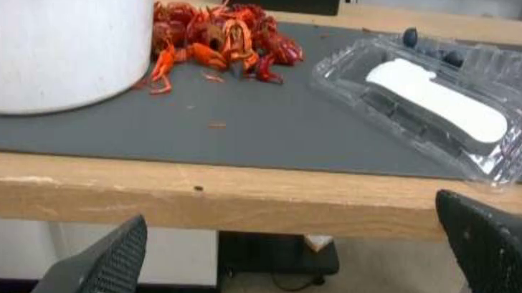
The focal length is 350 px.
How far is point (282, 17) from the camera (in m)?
0.634
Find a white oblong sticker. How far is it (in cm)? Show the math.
Location: (436, 98)
Opposite edges: (378, 65), (505, 133)
Span in pixels = sqrt((505 - 378)**2 + (133 - 65)**2) = 144 px
Real span ~ 12.2 cm
Distance = focal length * real span / span in pixels = 350 * 12.2 / 144 = 29.7 cm
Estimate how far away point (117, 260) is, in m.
0.098
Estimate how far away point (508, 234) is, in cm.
8.6
